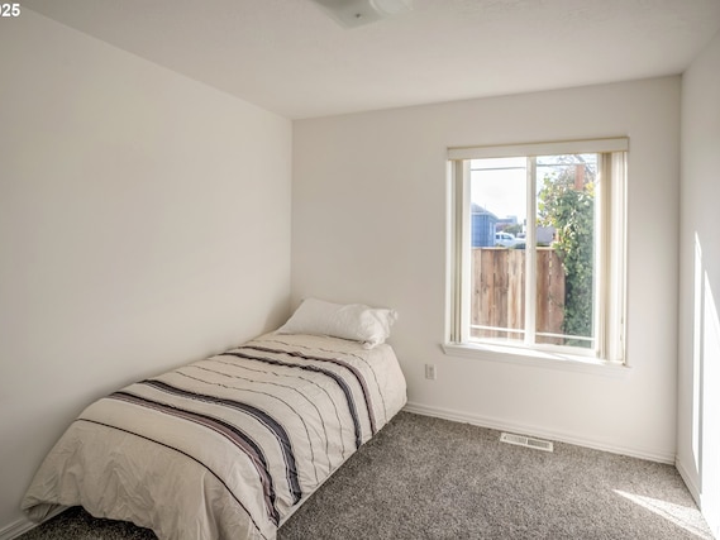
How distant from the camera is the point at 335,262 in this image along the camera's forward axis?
12.2 feet

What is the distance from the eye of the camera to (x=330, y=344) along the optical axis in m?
3.16

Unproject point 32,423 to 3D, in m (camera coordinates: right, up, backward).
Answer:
(-1.56, -0.73, -2.10)

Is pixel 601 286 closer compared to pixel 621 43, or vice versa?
pixel 621 43

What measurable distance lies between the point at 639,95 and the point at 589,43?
74cm

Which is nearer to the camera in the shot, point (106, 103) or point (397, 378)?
point (106, 103)

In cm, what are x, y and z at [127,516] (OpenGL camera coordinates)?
(-100, -106, -188)

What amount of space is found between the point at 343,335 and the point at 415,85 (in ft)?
6.04

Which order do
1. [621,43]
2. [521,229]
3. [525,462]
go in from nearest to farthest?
[621,43] → [525,462] → [521,229]

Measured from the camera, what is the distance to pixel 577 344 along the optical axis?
3.06m

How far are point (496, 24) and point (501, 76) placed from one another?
70cm

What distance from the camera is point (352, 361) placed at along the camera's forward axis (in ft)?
9.46

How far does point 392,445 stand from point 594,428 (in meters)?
1.35

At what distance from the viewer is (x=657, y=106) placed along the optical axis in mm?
2661

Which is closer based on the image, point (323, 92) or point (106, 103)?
point (106, 103)

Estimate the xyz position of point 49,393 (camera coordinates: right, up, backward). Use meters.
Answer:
(-1.53, -0.61, -2.17)

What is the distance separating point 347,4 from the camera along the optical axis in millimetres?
1802

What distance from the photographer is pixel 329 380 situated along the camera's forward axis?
257 cm

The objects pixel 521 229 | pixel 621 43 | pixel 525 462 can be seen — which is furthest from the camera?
pixel 521 229

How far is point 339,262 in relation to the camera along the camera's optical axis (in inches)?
146

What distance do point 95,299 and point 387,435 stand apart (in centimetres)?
202

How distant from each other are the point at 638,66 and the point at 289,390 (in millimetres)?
2713

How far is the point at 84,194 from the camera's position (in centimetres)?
228
